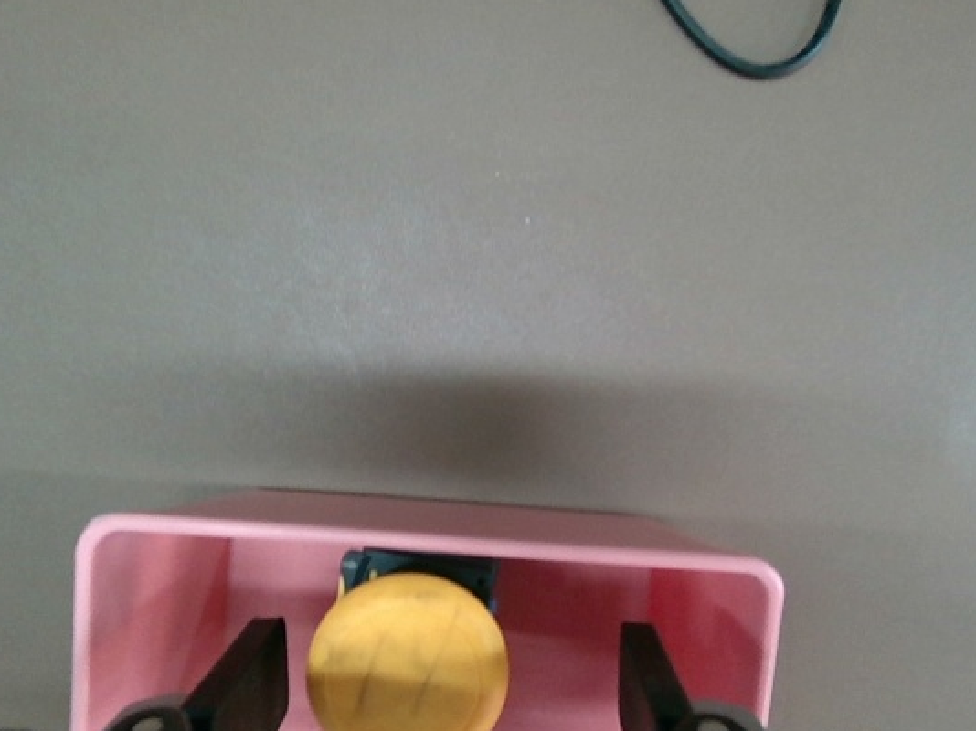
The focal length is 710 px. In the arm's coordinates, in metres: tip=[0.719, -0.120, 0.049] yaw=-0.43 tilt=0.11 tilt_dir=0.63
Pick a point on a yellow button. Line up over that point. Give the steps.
Yellow button: pixel (410, 660)
Spot straight below the gripper: (458, 651)
Gap right in the image ≈ -0.009 m
Gap up in the image ≈ 0.011 m
Image right, in the arm's axes = (cos(yaw), sin(yaw)) = (cos(-0.43), sin(-0.43)) = (0.909, -0.417)
Image up, in the arm's axes = (-sin(yaw), cos(yaw)) = (0.417, 0.909)
Move = gap right × image right + gap up × image up = -0.009 × (0.909, -0.417) + 0.011 × (0.417, 0.909) = (-0.004, 0.014) m
Goal = tip + move = (0.719, -0.120) + (-0.004, 0.014) = (0.715, -0.106) m
Length of the move = √((-0.004)² + 0.014²) = 0.015 m
Lined up to begin with (within 0.02 m)? 0.015 < 0.02, so yes
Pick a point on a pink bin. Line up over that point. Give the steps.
Pink bin: pixel (169, 583)
Spot straight below the gripper: (458, 651)
Gap right in the image ≈ -0.072 m
Gap up in the image ≈ 0.014 m
Image right, in the arm's axes = (cos(yaw), sin(yaw)) = (cos(-0.43), sin(-0.43)) = (0.909, -0.417)
Image up, in the arm's axes = (-sin(yaw), cos(yaw)) = (0.417, 0.909)
Move = gap right × image right + gap up × image up = -0.072 × (0.909, -0.417) + 0.014 × (0.417, 0.909) = (-0.060, 0.043) m
Goal = tip + move = (0.719, -0.120) + (-0.060, 0.043) = (0.659, -0.077) m
Length of the move = √((-0.060)² + 0.043²) = 0.074 m
Lined up to begin with (within 0.02 m)? 0.074 ≥ 0.02, so no
